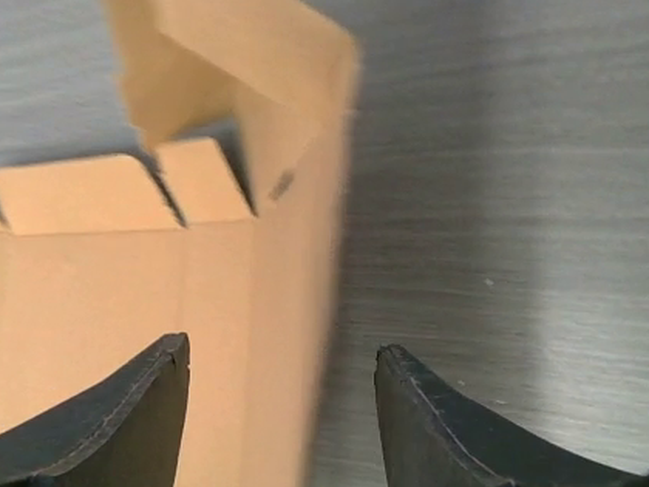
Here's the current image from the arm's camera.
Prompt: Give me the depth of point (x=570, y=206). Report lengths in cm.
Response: 29.8cm or so.

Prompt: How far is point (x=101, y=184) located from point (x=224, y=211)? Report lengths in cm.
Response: It's about 9.4cm.

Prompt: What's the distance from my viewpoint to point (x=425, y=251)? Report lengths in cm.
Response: Approximately 33.1cm.

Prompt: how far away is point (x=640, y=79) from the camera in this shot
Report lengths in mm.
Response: About 279mm from the camera.

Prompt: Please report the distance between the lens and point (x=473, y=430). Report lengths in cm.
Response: The depth is 8.8cm.

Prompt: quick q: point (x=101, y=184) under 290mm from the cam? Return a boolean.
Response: False

